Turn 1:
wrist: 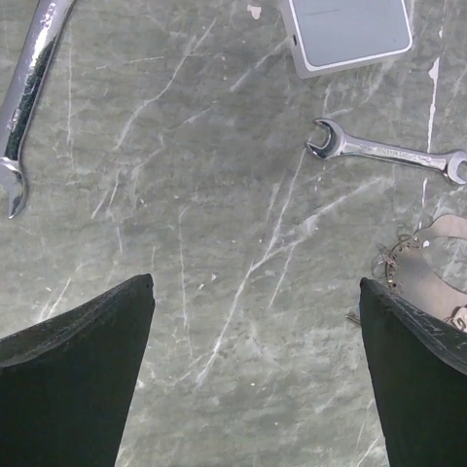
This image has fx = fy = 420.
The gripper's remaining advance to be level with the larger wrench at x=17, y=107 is 17.9 centimeters.
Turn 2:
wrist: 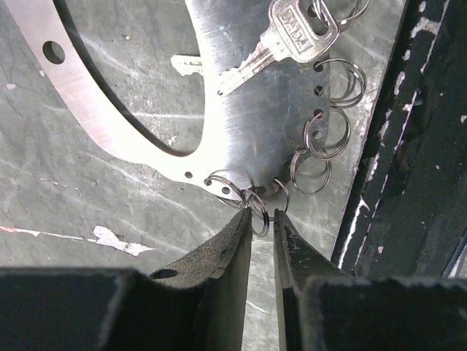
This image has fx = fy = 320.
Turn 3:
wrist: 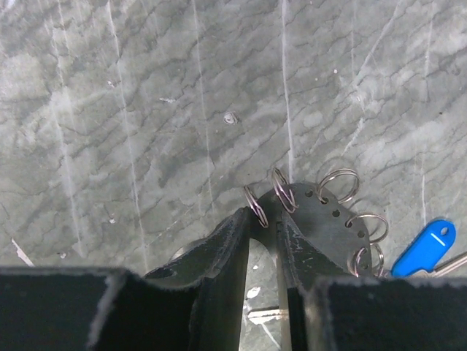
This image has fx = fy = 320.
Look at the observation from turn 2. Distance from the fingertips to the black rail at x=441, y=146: 8.8 centimeters.
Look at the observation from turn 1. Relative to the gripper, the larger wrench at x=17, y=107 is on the left.
